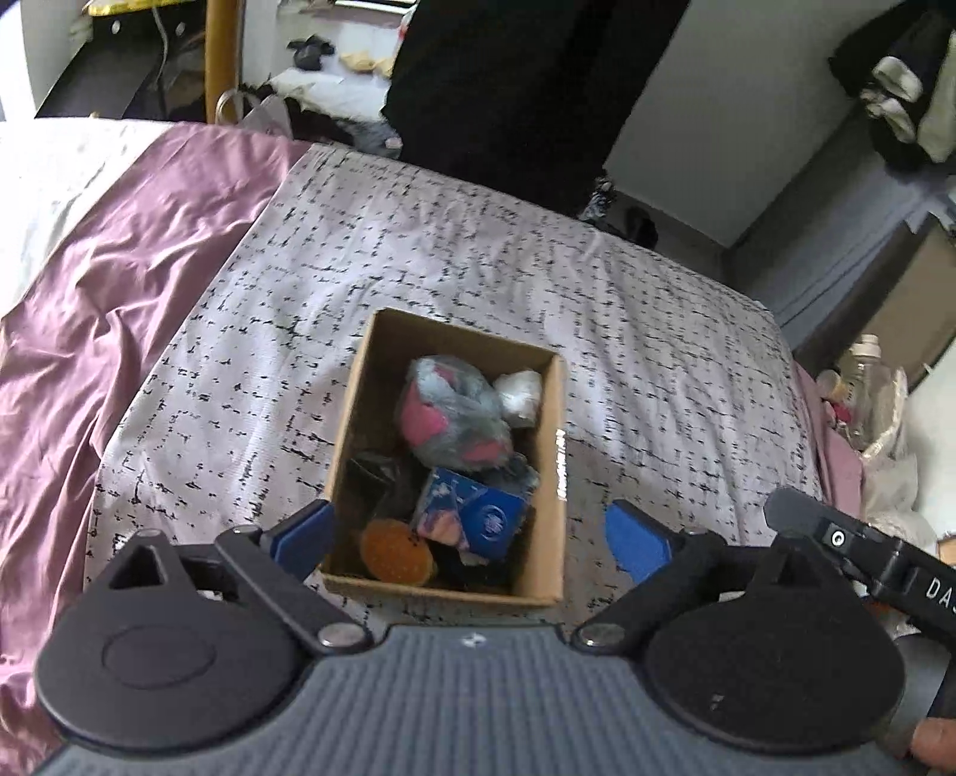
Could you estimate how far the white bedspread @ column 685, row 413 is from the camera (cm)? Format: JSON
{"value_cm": 51.2}

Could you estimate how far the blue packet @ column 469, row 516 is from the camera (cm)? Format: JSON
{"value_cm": 30.9}

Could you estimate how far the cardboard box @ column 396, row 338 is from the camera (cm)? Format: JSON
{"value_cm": 34.6}

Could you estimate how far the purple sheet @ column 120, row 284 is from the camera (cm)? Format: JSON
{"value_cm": 37.1}

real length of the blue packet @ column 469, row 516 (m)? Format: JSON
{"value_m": 0.073}

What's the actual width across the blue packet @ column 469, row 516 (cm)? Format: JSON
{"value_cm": 5.0}

